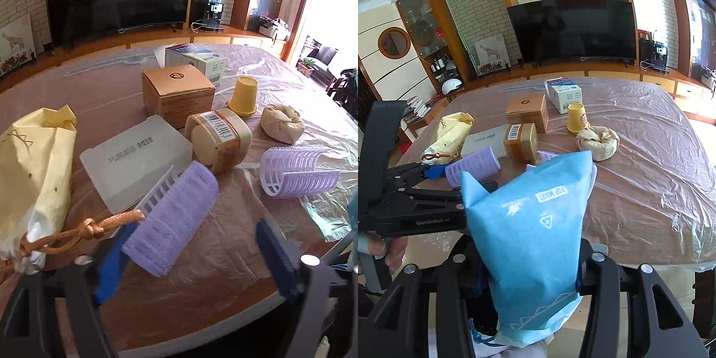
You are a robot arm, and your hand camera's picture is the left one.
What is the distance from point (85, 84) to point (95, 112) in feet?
0.284

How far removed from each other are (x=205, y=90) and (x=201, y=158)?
70 millimetres

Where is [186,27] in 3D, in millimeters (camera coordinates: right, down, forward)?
(36, -1446, 1447)

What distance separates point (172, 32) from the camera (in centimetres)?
136.2

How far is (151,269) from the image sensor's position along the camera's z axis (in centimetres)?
7.6

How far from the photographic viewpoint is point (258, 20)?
1.636 meters

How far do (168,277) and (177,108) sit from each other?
0.450 feet

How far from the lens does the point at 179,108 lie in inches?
6.60

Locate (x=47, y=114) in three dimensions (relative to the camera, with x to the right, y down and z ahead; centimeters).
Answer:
(-11.3, -5.3, 13.0)

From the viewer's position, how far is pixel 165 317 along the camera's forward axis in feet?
0.321

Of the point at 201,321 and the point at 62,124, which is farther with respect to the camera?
the point at 62,124

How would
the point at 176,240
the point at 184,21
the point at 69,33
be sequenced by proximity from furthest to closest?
1. the point at 184,21
2. the point at 69,33
3. the point at 176,240

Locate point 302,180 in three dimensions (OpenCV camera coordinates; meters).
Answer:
(0.087, 0.001, 0.118)

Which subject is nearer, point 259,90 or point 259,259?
point 259,259

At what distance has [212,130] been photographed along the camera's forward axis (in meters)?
0.125

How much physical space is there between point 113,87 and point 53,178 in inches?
7.00

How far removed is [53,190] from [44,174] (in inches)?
0.44

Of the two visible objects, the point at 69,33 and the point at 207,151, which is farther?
the point at 69,33

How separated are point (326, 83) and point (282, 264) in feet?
10.354

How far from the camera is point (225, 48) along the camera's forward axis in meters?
0.354

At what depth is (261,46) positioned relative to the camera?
1.718m

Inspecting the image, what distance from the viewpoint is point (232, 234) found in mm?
130

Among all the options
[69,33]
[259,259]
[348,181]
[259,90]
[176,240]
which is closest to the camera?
[176,240]
